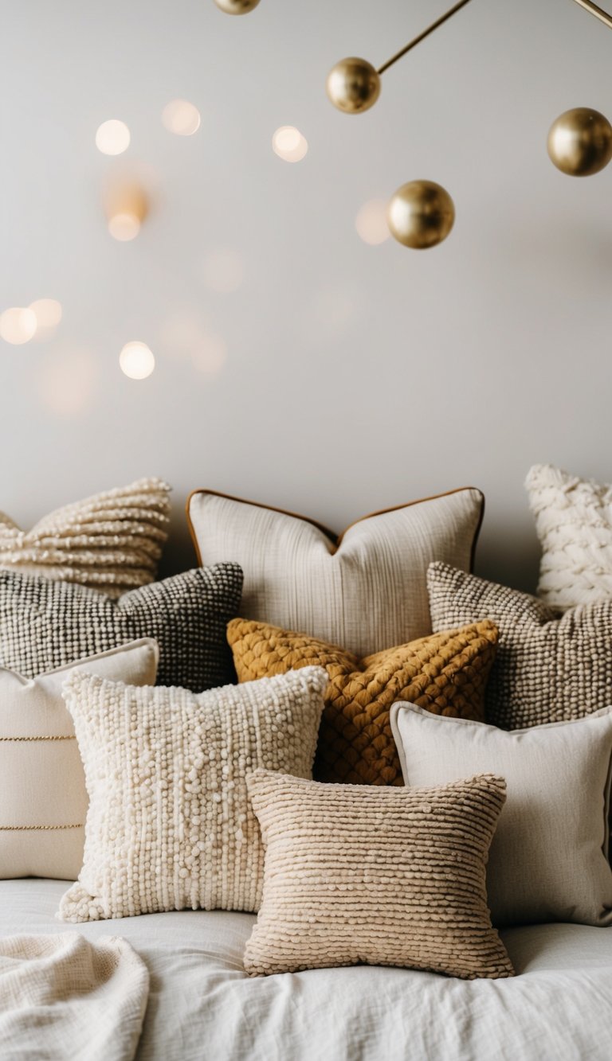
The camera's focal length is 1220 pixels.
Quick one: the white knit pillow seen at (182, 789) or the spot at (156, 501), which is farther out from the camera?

the spot at (156, 501)

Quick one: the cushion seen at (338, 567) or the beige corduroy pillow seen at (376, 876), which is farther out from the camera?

the cushion

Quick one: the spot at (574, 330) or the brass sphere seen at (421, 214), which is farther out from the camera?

the spot at (574, 330)

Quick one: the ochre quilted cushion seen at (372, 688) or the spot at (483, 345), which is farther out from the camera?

the spot at (483, 345)

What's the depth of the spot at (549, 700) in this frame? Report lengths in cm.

211.2 centimetres

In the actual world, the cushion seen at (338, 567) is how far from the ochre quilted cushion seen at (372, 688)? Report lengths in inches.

12.2 inches

